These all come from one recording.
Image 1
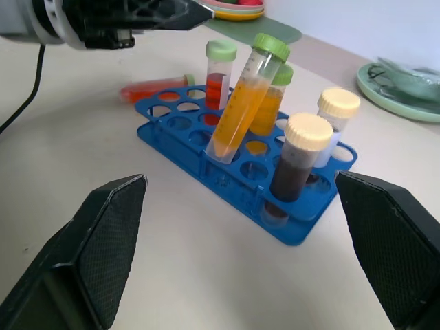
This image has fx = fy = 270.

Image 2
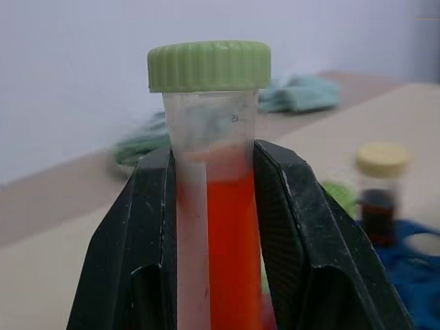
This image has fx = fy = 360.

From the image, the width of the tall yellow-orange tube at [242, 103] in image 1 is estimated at 0.027 meters.
